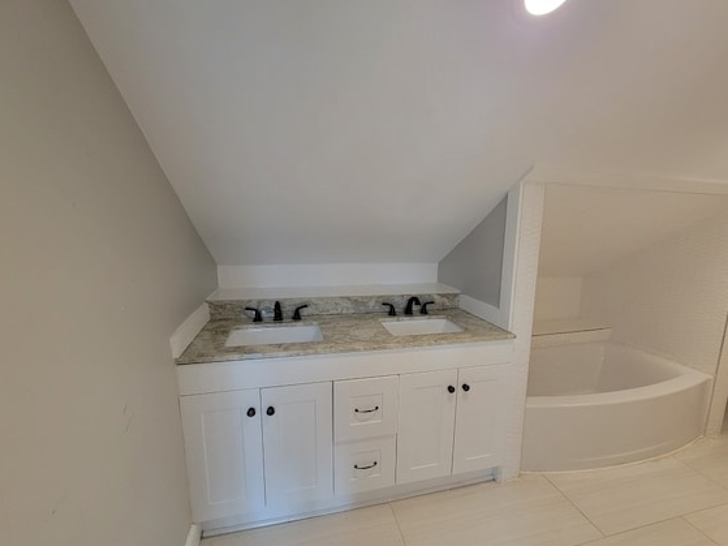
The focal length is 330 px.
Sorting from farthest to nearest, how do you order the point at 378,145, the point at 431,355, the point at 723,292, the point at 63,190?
the point at 723,292
the point at 431,355
the point at 378,145
the point at 63,190

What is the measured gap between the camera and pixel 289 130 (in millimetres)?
1241

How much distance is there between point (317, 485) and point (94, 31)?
1.83m

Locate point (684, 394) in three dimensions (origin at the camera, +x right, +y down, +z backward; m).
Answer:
(2.05, 0.78, -2.05)

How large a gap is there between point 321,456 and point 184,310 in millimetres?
922

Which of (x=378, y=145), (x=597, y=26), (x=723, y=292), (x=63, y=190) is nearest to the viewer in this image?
(x=63, y=190)

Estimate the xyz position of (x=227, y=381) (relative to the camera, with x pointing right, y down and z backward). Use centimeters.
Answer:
(-58, 46, -141)

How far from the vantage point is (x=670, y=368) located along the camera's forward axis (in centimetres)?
227

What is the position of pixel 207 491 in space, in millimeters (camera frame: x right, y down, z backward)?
(-687, 965, -1453)

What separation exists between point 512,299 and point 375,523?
1307 mm

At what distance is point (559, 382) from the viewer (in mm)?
2619

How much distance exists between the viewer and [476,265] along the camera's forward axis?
2.04m

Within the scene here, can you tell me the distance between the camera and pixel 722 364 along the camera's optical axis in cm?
215

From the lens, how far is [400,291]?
2198mm

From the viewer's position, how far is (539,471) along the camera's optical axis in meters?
1.89

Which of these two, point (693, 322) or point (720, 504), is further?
point (693, 322)

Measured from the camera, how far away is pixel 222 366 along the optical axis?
4.60 ft

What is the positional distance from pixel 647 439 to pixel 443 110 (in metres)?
2.32

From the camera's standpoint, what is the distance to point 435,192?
5.46ft

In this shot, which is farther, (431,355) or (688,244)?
(688,244)

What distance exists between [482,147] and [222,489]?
1.88m

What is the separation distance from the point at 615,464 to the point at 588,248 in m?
1.40

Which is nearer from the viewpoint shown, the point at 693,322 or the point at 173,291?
the point at 173,291
